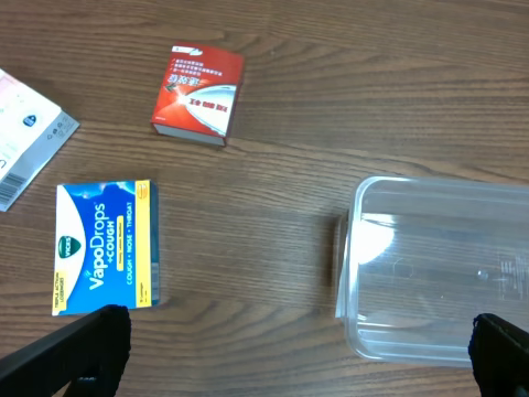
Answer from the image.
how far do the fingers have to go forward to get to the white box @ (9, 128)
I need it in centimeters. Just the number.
23.7
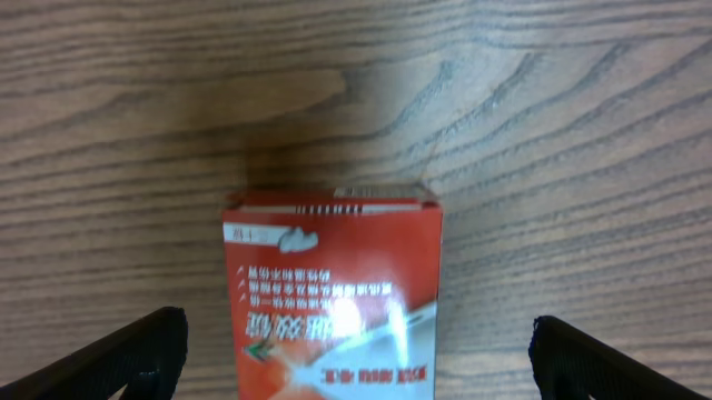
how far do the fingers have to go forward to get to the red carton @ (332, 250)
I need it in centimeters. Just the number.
2.4
